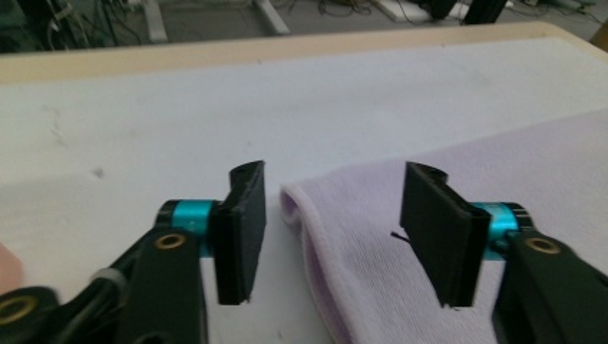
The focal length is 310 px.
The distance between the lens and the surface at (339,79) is 25.9 cm.
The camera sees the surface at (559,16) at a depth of 239.6 cm.
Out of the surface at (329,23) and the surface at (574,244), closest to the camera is the surface at (574,244).
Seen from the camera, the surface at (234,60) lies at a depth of 26.1 cm.
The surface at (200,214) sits 7.7 cm from the camera.
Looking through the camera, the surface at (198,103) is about 21.6 cm away.
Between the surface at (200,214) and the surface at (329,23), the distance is 194.6 cm.
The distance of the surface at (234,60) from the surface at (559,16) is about 315.5 cm.
